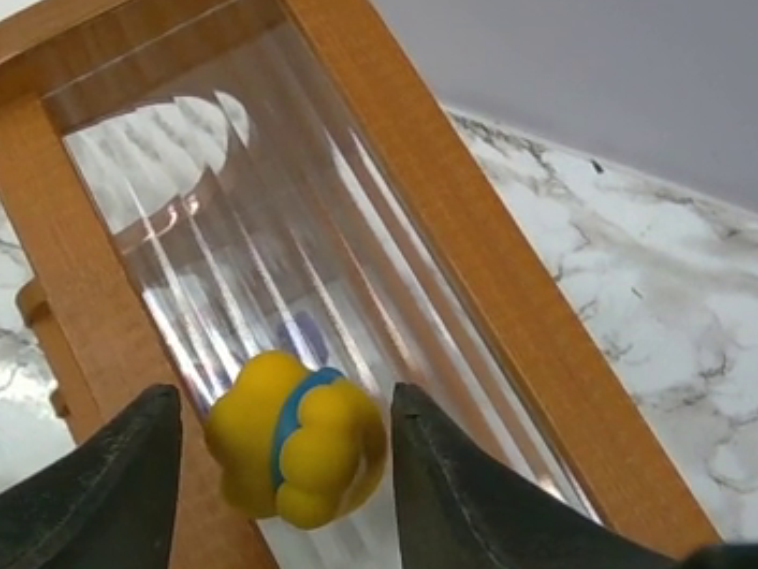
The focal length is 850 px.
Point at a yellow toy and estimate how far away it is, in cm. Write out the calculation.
Location: (297, 434)
Edges: (269, 516), (324, 367)
Size in pixels = √((324 − 269)² + (516 − 367)²) = 159 px
Real size ≈ 2.9 cm
Distance = focal length × real size ÷ size in pixels = 850 × 2.9 ÷ 159 = 15.5 cm
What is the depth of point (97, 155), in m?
0.22
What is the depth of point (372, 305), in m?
0.20
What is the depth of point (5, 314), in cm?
51.0
